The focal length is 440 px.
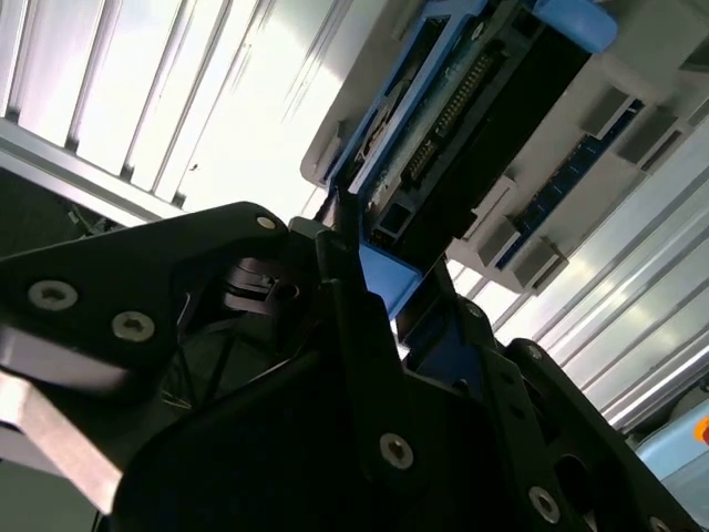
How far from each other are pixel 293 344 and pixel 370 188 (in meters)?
0.071

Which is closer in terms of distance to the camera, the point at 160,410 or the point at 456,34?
the point at 160,410

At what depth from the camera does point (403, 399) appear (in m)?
0.073

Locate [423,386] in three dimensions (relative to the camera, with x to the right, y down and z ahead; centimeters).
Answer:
(1.4, 2.4, 8.8)

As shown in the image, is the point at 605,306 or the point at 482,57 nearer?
the point at 482,57

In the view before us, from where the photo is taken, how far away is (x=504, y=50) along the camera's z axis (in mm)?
110

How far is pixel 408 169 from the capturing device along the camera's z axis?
128 millimetres

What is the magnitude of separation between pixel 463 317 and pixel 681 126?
25.1cm

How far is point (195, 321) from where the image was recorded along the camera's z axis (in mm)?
98

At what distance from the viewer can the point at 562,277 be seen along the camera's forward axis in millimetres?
360

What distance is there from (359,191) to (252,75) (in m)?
0.174

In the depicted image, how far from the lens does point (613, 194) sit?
1.037 ft

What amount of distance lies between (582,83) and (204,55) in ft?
0.794

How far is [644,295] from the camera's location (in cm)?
36.8

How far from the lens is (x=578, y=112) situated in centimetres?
28.6

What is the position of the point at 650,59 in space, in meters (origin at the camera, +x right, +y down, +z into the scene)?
(0.100, -0.069, 0.146)

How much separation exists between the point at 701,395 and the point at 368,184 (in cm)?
41.4

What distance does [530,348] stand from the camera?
0.119m

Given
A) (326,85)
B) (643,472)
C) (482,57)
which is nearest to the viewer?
(643,472)

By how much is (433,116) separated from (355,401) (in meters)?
0.087

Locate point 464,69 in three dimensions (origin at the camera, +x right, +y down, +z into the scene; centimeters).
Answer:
(3.0, -5.2, 11.7)

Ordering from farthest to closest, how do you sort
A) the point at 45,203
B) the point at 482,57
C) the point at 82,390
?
1. the point at 45,203
2. the point at 482,57
3. the point at 82,390

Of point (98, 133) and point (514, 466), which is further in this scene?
point (98, 133)
